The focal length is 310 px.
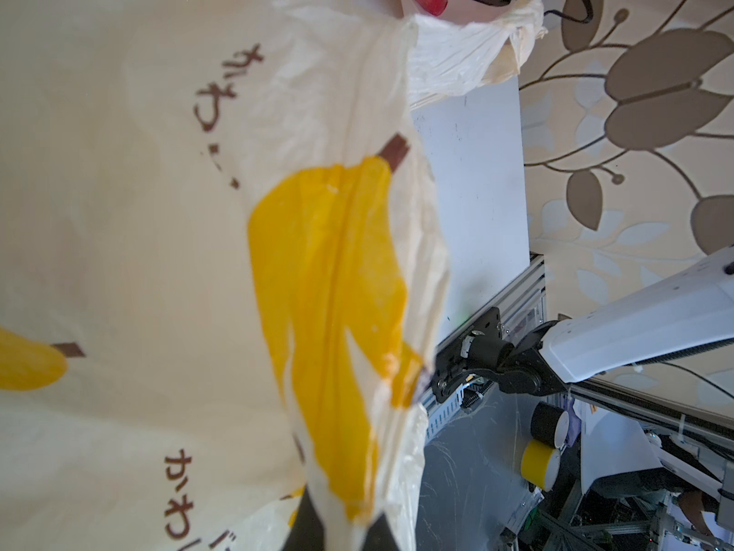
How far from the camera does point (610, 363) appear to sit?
34.2 centimetres

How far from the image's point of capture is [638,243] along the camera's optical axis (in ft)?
1.945

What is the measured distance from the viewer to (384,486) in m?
0.072

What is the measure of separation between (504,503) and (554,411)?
0.221 m

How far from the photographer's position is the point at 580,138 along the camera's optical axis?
0.595m

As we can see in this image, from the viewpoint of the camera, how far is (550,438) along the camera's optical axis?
28.63 inches

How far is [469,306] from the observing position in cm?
53.7

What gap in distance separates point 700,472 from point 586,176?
0.898m

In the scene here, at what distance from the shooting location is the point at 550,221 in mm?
680

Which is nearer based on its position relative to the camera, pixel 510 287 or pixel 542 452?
pixel 510 287

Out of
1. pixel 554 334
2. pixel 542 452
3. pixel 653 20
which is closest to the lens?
pixel 554 334

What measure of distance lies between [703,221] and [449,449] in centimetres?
52.7

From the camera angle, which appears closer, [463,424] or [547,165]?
[463,424]

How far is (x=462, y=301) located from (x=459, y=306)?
0.037ft

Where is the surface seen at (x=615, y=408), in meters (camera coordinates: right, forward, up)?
(0.525, 0.694, -0.265)

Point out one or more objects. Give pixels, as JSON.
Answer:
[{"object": "bag", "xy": [94, 239]}]

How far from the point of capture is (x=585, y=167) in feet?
1.986

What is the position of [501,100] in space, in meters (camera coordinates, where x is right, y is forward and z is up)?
(0.225, 0.539, 0.277)
